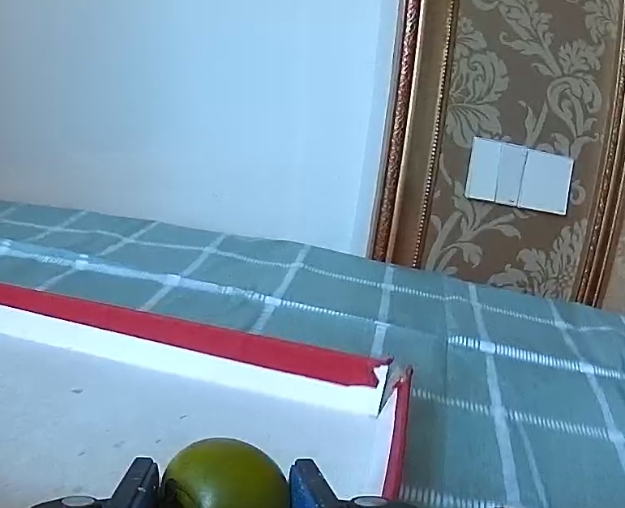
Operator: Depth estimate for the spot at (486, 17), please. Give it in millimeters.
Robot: About 806 mm
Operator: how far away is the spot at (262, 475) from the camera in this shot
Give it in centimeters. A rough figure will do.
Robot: About 13 cm
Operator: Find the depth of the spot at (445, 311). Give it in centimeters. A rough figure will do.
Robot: About 54 cm
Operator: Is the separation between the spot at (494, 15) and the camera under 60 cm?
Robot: No
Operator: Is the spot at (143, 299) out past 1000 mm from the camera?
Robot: No
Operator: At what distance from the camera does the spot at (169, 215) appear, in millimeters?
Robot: About 924 mm
